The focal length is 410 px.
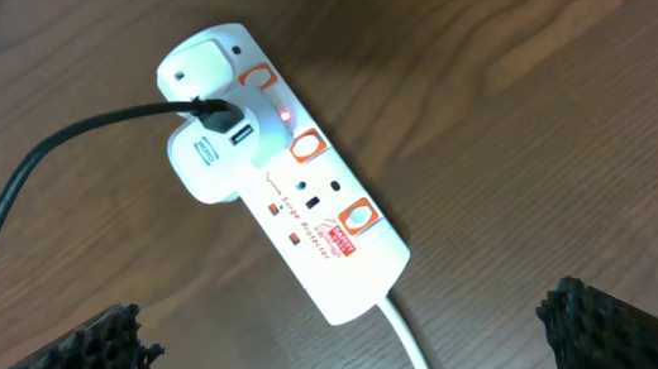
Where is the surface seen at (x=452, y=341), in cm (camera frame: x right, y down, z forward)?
(8.0, 10.2, 26.5)

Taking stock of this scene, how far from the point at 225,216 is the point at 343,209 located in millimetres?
88

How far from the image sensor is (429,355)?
0.267 m

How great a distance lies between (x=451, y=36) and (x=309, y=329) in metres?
0.220

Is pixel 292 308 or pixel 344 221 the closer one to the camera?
pixel 344 221

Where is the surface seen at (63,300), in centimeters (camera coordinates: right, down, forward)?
(-19.4, 8.5, 29.9)

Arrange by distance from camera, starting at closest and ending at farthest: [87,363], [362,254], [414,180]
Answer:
[87,363] → [362,254] → [414,180]

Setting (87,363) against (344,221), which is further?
(344,221)

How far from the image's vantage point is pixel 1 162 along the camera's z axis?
310mm

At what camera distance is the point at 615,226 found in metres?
0.257

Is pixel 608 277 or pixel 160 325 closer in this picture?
pixel 608 277

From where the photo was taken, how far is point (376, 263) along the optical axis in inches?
9.79

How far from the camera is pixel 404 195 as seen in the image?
27.3 cm

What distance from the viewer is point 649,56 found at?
260 mm

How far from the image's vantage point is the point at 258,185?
10.17 inches

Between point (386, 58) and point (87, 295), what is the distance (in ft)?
0.893

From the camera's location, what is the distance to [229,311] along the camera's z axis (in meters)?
0.283

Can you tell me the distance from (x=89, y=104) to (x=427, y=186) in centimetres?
25.3

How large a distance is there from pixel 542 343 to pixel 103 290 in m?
0.301

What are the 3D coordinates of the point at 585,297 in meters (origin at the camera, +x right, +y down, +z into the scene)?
(0.051, 0.023, 0.082)

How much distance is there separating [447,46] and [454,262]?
14.5 cm

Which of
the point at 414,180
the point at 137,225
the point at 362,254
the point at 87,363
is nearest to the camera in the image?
the point at 87,363

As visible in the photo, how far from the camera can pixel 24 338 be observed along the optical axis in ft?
0.989
